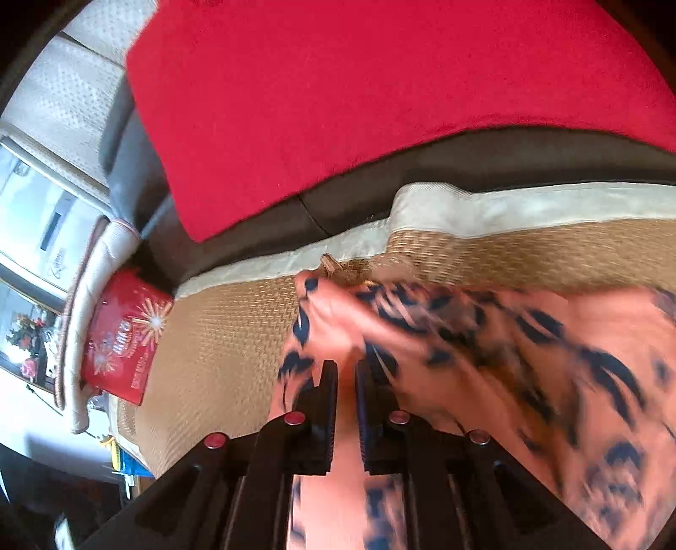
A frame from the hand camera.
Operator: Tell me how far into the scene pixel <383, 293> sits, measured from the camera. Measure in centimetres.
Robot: 14.0 cm
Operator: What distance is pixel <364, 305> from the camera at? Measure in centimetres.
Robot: 13.8 cm
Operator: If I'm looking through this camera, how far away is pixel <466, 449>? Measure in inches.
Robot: 2.4 in
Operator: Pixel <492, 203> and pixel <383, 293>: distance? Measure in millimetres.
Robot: 131 mm
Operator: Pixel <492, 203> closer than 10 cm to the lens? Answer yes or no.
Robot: no
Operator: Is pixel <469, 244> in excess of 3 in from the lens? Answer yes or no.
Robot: yes
